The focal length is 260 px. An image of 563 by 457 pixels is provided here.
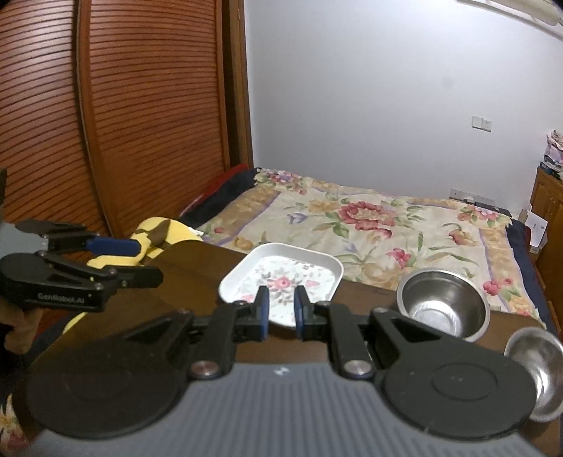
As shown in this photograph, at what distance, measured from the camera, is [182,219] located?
1.02m

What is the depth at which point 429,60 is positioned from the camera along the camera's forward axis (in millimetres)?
1344

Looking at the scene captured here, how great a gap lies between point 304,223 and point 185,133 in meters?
0.64

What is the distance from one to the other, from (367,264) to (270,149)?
1.78m

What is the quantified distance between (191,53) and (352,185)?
1.64 meters

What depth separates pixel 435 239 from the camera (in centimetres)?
90.9

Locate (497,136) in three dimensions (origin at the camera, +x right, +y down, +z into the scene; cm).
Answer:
(161.0, -71.8, 135.2)

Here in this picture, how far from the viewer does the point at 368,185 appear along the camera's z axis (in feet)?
6.76

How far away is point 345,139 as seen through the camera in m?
1.96

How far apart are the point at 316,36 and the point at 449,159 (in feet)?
4.66

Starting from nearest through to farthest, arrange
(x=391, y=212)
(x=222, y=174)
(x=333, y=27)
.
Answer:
(x=391, y=212) < (x=222, y=174) < (x=333, y=27)

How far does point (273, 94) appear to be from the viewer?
2.02 meters

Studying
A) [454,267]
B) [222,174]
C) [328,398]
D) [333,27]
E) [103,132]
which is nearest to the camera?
[328,398]

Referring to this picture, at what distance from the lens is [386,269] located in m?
0.79

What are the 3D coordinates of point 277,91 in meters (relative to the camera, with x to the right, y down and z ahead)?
(-0.051, -1.205, 1.997)

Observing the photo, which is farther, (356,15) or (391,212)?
(356,15)

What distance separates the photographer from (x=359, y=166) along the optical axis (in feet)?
6.62

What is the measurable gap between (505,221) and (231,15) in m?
1.71

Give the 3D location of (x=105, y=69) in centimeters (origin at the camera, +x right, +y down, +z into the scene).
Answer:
(-58.2, -52.9, 56.5)

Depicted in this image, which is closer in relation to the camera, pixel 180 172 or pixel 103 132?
pixel 103 132

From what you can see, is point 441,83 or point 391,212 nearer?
point 391,212

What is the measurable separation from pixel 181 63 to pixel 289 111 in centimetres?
133.3

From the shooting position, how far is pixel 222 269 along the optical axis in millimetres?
404
